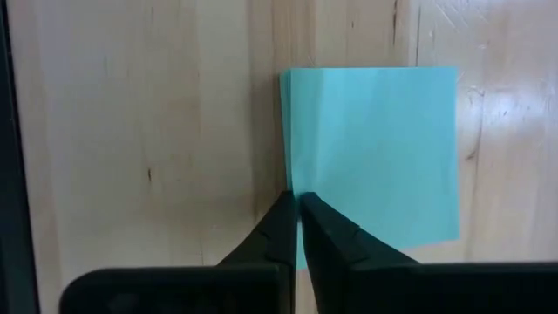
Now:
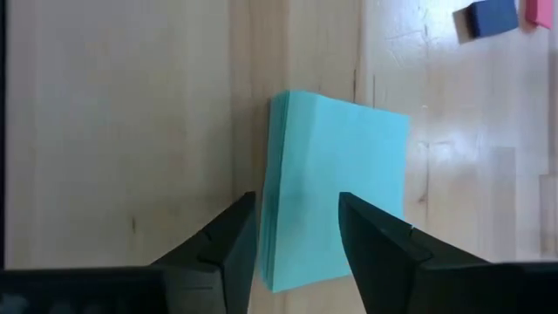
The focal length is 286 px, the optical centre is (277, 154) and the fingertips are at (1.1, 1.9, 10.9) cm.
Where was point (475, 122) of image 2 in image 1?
[546, 64]
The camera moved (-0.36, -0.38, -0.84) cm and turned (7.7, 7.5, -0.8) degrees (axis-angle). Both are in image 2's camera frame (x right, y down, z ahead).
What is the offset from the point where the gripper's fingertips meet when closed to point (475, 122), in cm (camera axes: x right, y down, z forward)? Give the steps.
In image 1: (546, 64)
Lens distortion: small
Without the rotation = (546, 64) rotated by (-7.7, -7.5, 0.8) degrees = (477, 115)
Shift in y = 115 - 122 = -7 px, too small to triangulate
Depth by eye ~ 17.9 cm
Right of the camera ~ 12.6 cm
Down from the camera ~ -2.0 cm
From the fingertips = (right, down, depth) - fingertips = (12.6, -2.0, 17.9) - (1.1, 1.9, 10.9) = (11.5, -3.9, 7.0) cm
If I closed now, would that point be between the fingertips? no
